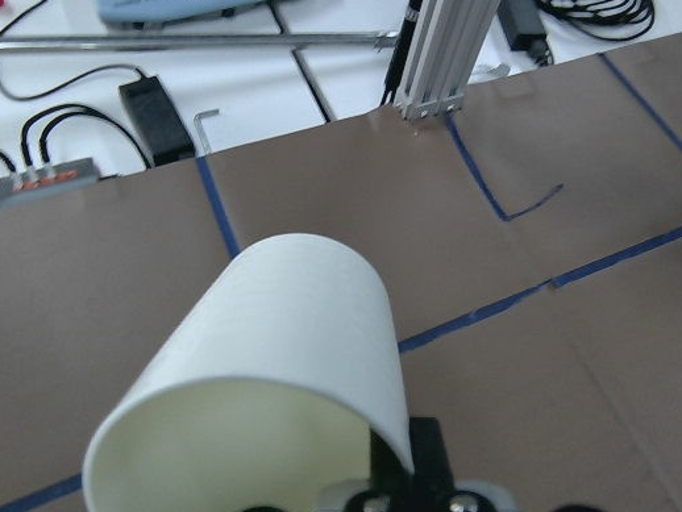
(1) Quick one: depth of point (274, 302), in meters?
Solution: About 0.156 meters.
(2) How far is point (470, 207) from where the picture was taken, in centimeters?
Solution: About 62.9 centimeters.
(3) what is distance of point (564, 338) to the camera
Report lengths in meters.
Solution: About 0.542 meters.
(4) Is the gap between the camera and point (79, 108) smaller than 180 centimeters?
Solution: Yes.
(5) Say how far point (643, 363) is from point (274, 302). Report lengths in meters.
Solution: About 0.480 meters.
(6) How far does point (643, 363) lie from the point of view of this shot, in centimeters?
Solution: About 53.3 centimeters.
